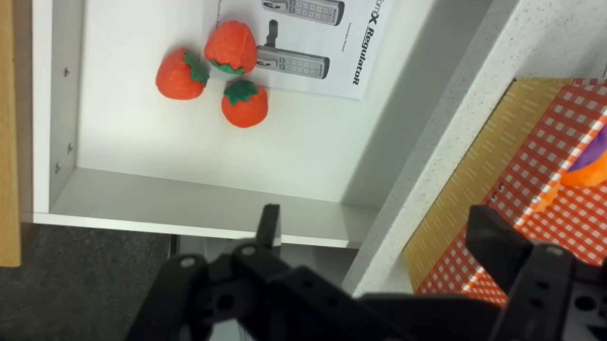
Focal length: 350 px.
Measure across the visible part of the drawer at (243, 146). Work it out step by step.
Physical size ~ 35.5 cm
Opposite edges: (33, 146), (435, 146)
Size in pixels = 435 - 33 = 402 px
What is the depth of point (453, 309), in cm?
9.1
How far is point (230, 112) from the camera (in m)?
0.380
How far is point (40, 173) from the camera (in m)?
0.314
